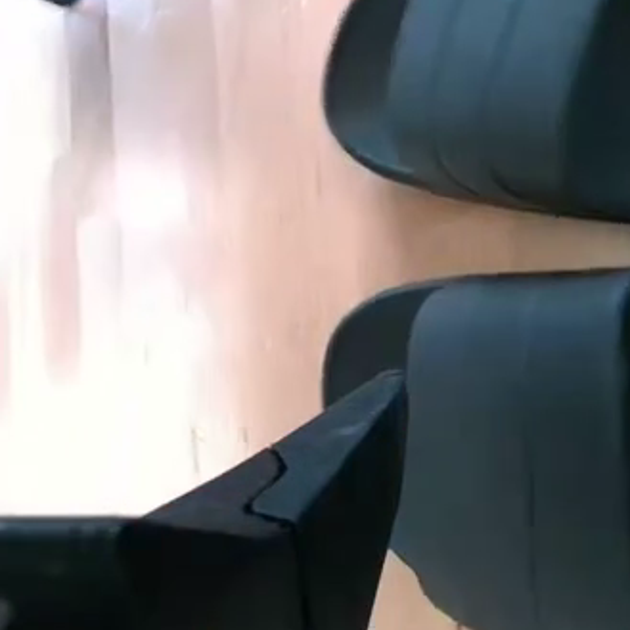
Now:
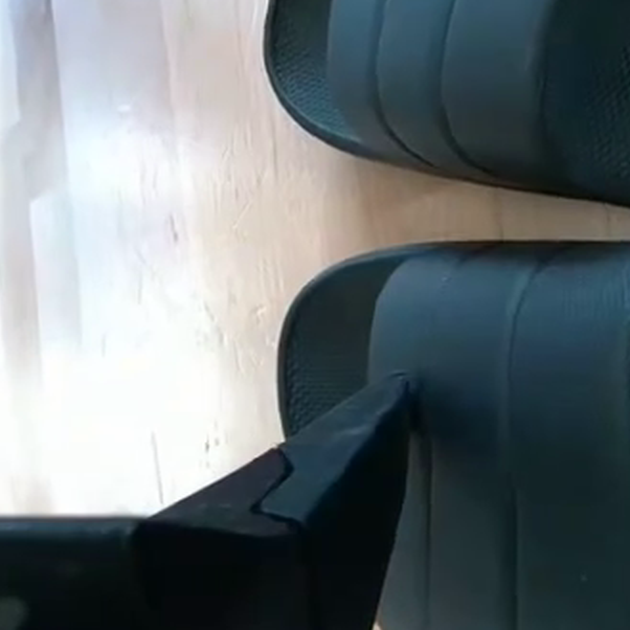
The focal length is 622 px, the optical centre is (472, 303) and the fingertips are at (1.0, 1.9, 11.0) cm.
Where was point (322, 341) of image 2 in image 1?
[364, 362]
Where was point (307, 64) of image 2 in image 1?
[362, 105]
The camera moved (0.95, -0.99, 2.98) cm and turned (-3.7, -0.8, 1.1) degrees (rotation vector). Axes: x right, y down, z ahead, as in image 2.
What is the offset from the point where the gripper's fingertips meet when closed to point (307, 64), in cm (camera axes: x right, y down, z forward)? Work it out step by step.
In image 1: (362, 105)
Lens distortion: small
Corrected for the turn = (362, 105) rotated by (3.7, 0.8, -1.1) degrees = (364, 62)
Shift in x = 364 - 307 = 57 px
Pixels from centre = 364 - 472 = -108 px
Depth = (focal length * move right - pixels from centre * move ahead) / shift = (622 * 0.95 - (-108) * 2.98) / 57 = (590.9 - (-321.84)) / 57 = 912.74 / 57 = 16.0 cm
Right of the camera = (x - centre x) * depth / focal length = (307 - 472) * 16.0 / 622 = -4.2 cm
Down from the camera = (y - centre y) * depth / focal length = (64 - 303) * 16.0 / 622 = -6.1 cm
Offset = (right, down, depth) - fingertips = (-4.2, -6.1, 16.0) - (1.0, 1.9, 11.0) = (-5.2, -8.0, 5.0) cm
Would closing now pinch that exact spot? no
